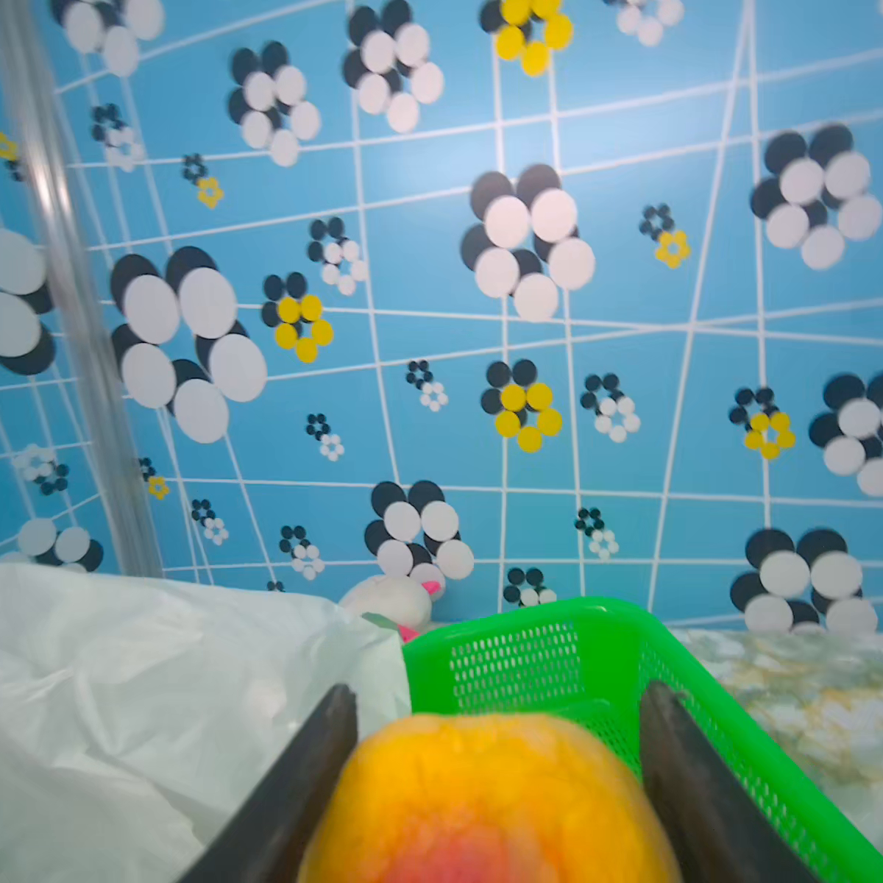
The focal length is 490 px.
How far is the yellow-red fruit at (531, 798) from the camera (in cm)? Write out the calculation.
Physical size ≈ 4.9 cm
Edge pixels: (332, 798), (647, 798)
Size in pixels = 647 - 332 = 315 px
Distance = focal length * physical size / size in pixels = 490 * 4.9 / 315 = 7.6 cm
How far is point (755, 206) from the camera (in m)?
0.54
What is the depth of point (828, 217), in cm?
52.6
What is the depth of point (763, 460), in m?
0.59
